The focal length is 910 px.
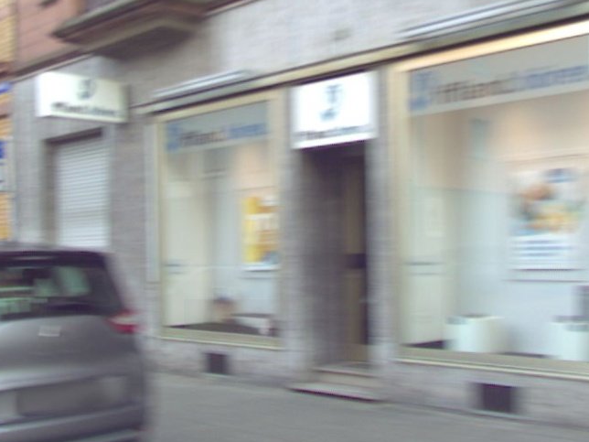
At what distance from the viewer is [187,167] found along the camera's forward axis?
11155mm

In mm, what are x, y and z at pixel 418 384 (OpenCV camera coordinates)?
(1079, 1394, 8022)

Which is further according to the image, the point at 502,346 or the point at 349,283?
the point at 349,283

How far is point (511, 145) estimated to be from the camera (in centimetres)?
834

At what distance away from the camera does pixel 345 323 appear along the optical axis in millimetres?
9542

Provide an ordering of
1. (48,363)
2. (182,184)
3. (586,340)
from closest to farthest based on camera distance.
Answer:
(48,363) < (586,340) < (182,184)

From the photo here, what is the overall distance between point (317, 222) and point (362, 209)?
0.71 metres

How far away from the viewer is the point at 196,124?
11.0 m

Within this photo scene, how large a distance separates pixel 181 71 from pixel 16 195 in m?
4.25

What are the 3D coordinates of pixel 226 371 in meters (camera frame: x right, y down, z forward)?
(-0.76, 1.64, 10.07)

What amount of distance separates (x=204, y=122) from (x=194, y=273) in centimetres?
179

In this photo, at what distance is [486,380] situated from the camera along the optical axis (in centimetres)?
758

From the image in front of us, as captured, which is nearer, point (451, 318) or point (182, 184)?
point (451, 318)

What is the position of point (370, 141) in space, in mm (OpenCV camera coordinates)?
(750, -759, 9165)

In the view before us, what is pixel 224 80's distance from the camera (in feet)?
31.8

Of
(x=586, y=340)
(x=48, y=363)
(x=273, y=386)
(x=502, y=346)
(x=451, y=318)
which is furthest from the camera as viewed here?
(x=273, y=386)

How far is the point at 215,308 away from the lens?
10.5 meters

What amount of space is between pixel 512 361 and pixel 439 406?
2.82 ft

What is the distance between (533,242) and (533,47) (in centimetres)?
162

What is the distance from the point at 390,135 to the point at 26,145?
6.86 m

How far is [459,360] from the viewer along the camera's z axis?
7749mm

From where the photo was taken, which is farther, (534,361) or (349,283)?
(349,283)

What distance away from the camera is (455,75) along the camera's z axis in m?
8.59
